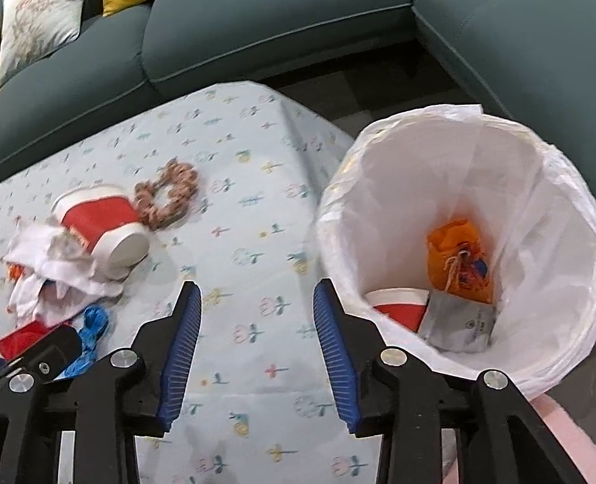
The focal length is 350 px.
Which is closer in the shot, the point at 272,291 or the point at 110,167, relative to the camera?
the point at 272,291

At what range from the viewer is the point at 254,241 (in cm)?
30.4

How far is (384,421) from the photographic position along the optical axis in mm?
75

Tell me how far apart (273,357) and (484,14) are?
0.676 m

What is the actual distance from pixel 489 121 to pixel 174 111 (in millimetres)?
379

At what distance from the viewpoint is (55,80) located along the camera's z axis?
0.707m

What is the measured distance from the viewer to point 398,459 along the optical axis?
0.187ft

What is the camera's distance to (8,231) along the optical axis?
0.385 metres

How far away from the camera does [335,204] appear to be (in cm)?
27.1

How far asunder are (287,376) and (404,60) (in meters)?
1.102

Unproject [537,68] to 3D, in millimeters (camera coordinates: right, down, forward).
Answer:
(399, -261, 420)

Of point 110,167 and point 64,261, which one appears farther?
point 110,167

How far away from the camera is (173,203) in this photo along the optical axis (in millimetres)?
320

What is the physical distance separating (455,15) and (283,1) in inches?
15.04

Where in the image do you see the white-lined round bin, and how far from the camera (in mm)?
(470,255), 413 mm

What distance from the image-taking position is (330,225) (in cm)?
25.7

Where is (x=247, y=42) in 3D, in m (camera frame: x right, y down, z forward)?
(-0.105, -0.447, 0.696)

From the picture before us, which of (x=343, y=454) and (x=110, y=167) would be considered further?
(x=110, y=167)
